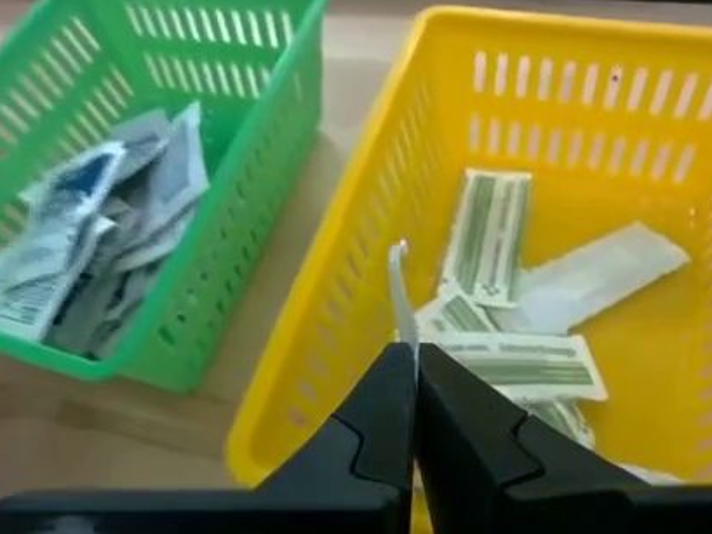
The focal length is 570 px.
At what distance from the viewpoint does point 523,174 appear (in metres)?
0.206

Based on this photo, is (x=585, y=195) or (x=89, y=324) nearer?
(x=89, y=324)

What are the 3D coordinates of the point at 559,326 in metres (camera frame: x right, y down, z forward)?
(0.062, 0.018, 0.172)

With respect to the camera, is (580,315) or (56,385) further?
(56,385)

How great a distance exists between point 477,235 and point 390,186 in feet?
0.138

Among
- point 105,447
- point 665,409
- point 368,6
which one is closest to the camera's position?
point 665,409

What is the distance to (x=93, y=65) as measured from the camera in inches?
9.31

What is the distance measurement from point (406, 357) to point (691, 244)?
0.135 meters

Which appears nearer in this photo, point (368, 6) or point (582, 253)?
point (582, 253)

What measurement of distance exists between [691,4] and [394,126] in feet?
0.580

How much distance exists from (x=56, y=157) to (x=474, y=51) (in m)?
0.163

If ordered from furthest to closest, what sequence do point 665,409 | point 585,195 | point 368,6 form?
point 368,6 > point 585,195 > point 665,409

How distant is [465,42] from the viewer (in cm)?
18.1

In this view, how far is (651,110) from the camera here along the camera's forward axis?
0.178m

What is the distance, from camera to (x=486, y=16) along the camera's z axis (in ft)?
0.570

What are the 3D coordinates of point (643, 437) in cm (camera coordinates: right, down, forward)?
(8.0, 4.8, 15.5)

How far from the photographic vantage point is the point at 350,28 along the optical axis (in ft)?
0.891

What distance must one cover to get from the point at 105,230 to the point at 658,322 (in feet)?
0.565

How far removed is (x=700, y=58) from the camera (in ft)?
0.532

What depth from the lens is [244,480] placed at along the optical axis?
11.2 centimetres

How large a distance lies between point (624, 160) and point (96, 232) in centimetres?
17.4

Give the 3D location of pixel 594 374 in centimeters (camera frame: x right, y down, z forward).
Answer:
(6.8, 3.1, 16.0)

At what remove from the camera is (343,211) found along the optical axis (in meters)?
0.143
